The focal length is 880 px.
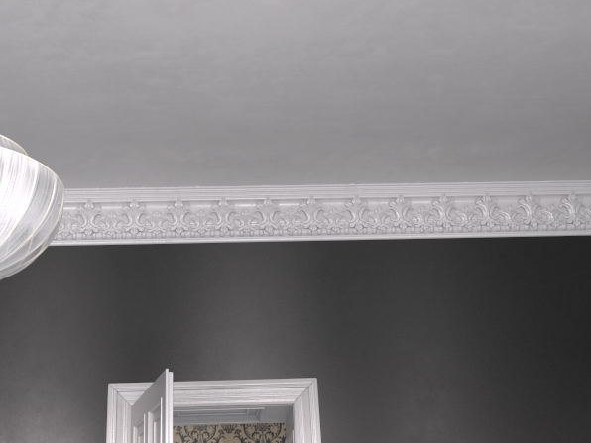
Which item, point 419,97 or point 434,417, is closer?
point 419,97

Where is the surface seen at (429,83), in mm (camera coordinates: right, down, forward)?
(785, -808, 5168)

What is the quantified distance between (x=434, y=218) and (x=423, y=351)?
3.21 ft

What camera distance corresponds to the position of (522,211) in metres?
6.54

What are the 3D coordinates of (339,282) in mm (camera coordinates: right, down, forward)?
(309, 433, 6250)

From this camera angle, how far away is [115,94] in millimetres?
5066

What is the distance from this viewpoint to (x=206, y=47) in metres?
4.68

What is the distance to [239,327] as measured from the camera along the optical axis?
6065 millimetres

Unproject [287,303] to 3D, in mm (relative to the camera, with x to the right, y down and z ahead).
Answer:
(-61, 572, 6157)

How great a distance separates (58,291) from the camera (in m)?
6.05

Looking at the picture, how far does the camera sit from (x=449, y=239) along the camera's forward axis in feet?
21.2

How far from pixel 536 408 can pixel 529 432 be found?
17cm

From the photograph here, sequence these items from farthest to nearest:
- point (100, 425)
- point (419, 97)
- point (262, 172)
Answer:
1. point (262, 172)
2. point (100, 425)
3. point (419, 97)

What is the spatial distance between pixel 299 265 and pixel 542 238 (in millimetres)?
1798

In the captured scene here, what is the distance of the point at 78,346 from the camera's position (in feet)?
19.4

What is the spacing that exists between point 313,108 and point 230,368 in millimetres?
1863

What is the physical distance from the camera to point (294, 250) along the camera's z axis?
6.32 m

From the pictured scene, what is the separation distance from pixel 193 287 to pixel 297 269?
2.46 feet

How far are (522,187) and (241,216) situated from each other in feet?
6.82

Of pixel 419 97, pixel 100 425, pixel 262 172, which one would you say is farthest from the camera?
pixel 262 172

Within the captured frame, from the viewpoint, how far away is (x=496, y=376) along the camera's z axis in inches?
240

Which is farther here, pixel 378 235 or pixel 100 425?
pixel 378 235
